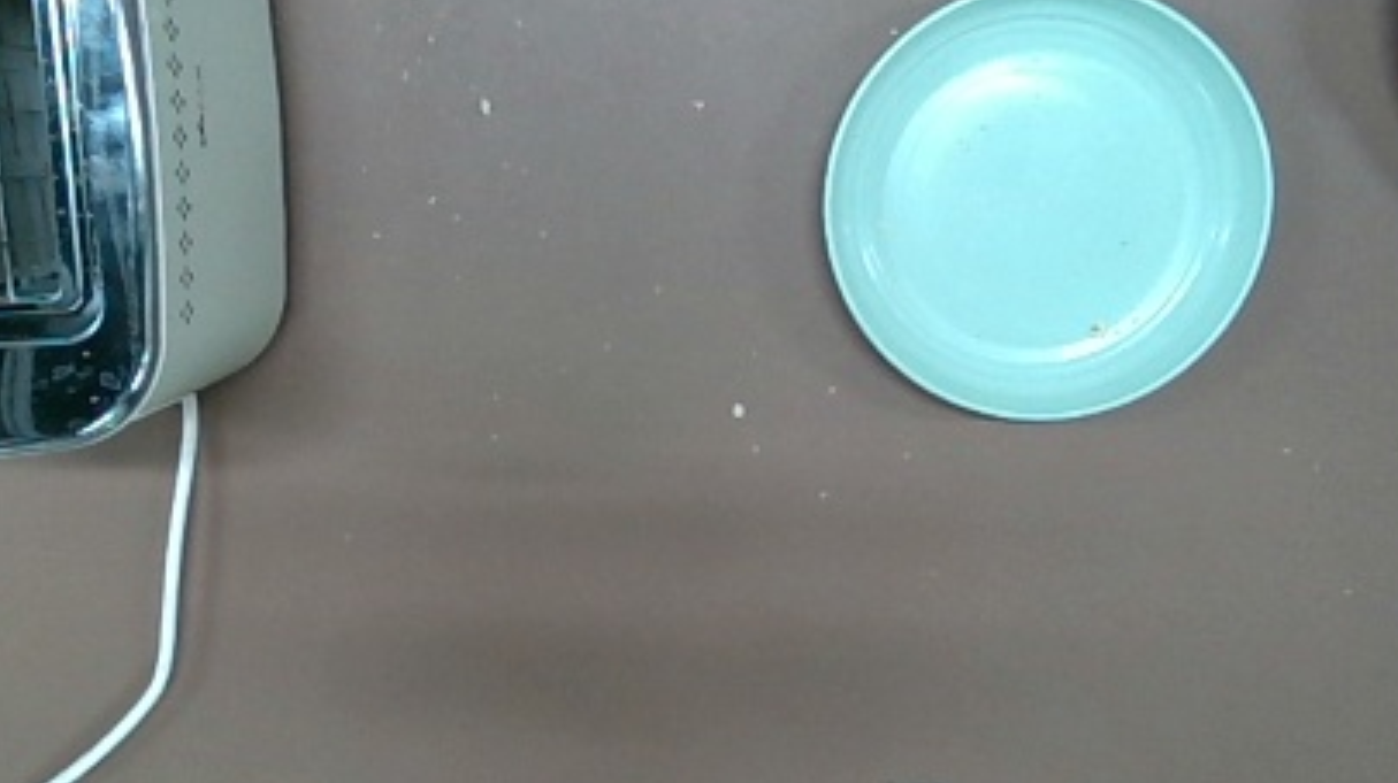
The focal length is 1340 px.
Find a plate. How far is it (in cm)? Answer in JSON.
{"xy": [1054, 156], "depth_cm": 60.7}
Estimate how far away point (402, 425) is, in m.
0.652
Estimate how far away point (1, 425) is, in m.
0.476
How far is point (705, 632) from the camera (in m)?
0.655
